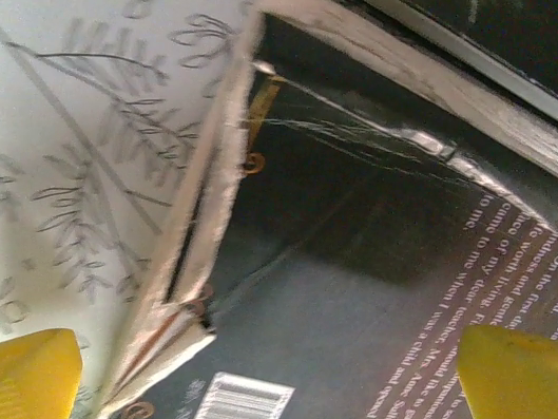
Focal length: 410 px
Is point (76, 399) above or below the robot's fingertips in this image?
below
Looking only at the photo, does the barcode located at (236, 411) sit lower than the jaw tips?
yes
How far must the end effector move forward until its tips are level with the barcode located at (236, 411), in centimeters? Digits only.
0.7
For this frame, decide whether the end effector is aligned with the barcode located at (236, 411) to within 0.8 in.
no
